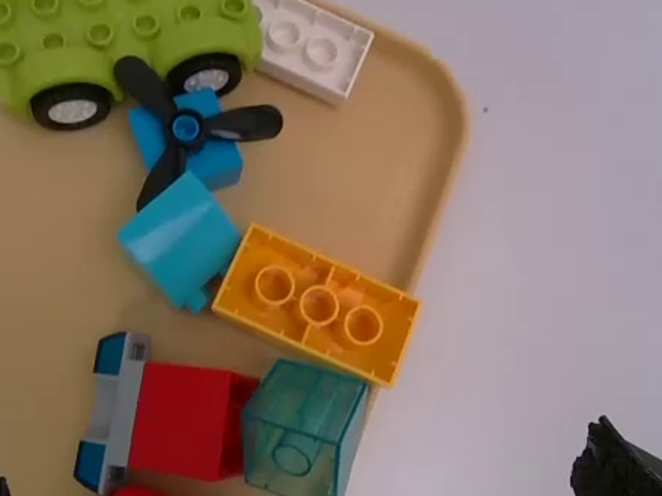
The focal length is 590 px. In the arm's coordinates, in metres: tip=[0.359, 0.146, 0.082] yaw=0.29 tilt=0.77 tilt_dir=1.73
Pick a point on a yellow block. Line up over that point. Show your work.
Yellow block: at (315, 304)
Spot straight below the gripper: (242, 455)
Gap right in the image: about 0.024 m
Gap up in the image: about 0.049 m
Image right, in the arm's axes = (cos(yaw), sin(yaw)) = (cos(0.29), sin(0.29)) = (0.958, 0.286)
Image up, in the arm's axes = (-sin(yaw), cos(yaw)) = (-0.286, 0.958)
Move = gap right * image right + gap up * image up = 0.024 * (0.958, 0.286) + 0.049 * (-0.286, 0.958) = (0.009, 0.054) m
Goal = tip + move = (0.359, 0.146) + (0.009, 0.054) = (0.368, 0.200) m
Length of the move = sqrt(0.009^2 + 0.054^2) = 0.055 m
Lined up before the move (within 0.02 m)? 0.055 >= 0.02, so no
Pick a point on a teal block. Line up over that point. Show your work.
Teal block: at (304, 415)
Spot straight below the gripper: (242, 455)
Gap right in the image: about 0.018 m
Gap up in the image: about 0.012 m
Image right, in the arm's axes = (cos(yaw), sin(yaw)) = (cos(0.29), sin(0.29)) = (0.958, 0.286)
Image up, in the arm's axes = (-sin(yaw), cos(yaw)) = (-0.286, 0.958)
Move = gap right * image right + gap up * image up = 0.018 * (0.958, 0.286) + 0.012 * (-0.286, 0.958) = (0.014, 0.017) m
Goal = tip + move = (0.359, 0.146) + (0.014, 0.017) = (0.373, 0.163) m
Length of the move = sqrt(0.014^2 + 0.017^2) = 0.022 m
Lined up before the move (within 0.02 m)? 0.022 >= 0.02, so no
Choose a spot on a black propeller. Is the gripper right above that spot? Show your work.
Black propeller: at (188, 131)
Spot straight below the gripper: (242, 455)
Gap right in the image: about -0.021 m
Gap up in the image: about 0.105 m
Image right, in the arm's axes = (cos(yaw), sin(yaw)) = (cos(0.29), sin(0.29)) = (0.958, 0.286)
Image up, in the arm's axes = (-sin(yaw), cos(yaw)) = (-0.286, 0.958)
Move = gap right * image right + gap up * image up = -0.021 * (0.958, 0.286) + 0.105 * (-0.286, 0.958) = (-0.050, 0.095) m
Goal = tip + move = (0.359, 0.146) + (-0.050, 0.095) = (0.309, 0.241) m
Length of the move = sqrt((-0.050)^2 + 0.095^2) = 0.107 m
Lined up (within 0.02 m)? 0.107 >= 0.02, so no
